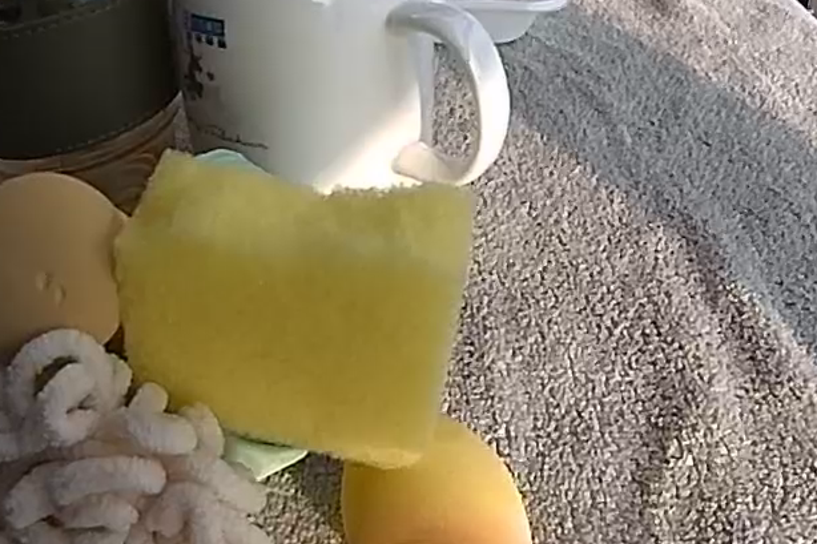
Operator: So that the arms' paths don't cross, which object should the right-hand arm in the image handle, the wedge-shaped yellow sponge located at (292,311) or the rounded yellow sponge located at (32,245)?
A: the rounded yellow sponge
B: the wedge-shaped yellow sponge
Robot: B
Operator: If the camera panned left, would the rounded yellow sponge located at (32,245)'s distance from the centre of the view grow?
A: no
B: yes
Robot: A
